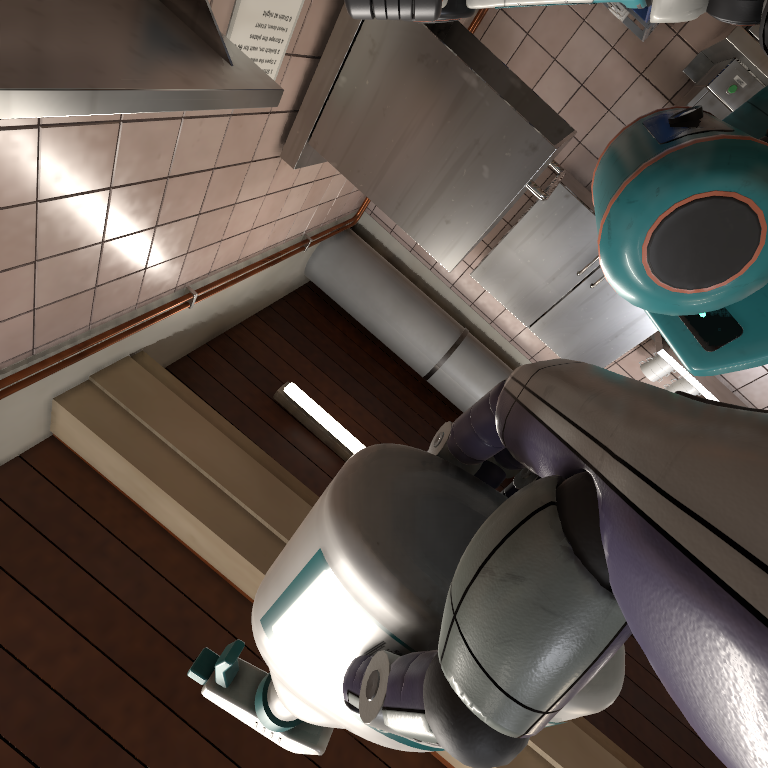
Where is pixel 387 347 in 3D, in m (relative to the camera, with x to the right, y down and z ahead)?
(0.023, -0.245, 2.997)

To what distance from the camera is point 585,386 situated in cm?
9.5

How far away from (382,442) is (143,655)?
4.604 feet

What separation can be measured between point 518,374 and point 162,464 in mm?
1630

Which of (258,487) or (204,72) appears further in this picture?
(258,487)

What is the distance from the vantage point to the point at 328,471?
2.18 m

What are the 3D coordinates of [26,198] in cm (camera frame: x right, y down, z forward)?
(-69.8, -36.2, 87.3)

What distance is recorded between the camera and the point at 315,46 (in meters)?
1.25

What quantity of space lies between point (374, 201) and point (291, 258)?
3.508 feet

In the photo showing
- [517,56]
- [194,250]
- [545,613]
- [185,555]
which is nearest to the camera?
[545,613]

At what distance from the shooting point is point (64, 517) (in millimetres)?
1519

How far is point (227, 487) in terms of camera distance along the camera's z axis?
1.56 m

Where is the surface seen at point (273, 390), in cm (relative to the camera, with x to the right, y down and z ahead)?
(-56.7, 3.3, 229.4)

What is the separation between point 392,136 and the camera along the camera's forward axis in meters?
1.30

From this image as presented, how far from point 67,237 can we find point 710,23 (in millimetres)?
2414

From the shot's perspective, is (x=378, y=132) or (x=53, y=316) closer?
(x=53, y=316)

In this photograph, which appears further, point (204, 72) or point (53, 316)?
point (53, 316)

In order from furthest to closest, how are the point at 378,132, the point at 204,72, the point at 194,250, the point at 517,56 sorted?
the point at 517,56, the point at 194,250, the point at 378,132, the point at 204,72

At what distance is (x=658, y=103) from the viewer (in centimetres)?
195.3

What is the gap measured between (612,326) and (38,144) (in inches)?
87.36

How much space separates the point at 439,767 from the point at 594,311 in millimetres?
2026

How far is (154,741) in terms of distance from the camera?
1.31 meters

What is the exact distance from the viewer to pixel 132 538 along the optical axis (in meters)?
1.59
